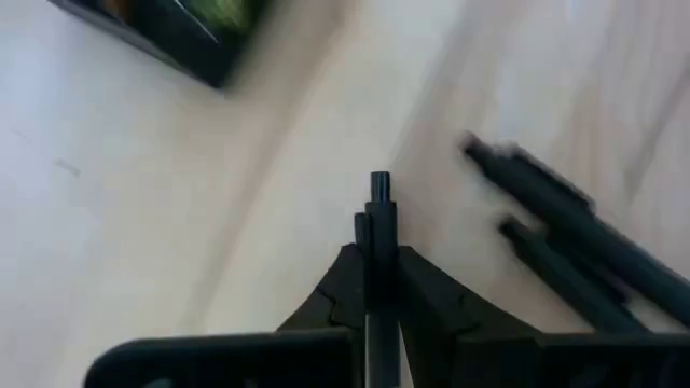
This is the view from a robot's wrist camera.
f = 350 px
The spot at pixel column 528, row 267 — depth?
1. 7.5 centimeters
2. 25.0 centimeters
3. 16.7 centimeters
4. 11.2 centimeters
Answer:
4
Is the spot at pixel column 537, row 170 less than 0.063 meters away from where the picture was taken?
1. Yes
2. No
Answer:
2
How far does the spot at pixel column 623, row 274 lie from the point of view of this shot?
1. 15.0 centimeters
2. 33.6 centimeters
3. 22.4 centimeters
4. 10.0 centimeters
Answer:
4
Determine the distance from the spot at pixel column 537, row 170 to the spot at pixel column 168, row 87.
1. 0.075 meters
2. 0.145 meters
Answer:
2
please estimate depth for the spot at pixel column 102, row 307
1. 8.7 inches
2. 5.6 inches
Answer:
2
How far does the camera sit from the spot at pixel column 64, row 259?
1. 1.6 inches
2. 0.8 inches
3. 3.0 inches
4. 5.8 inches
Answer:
4
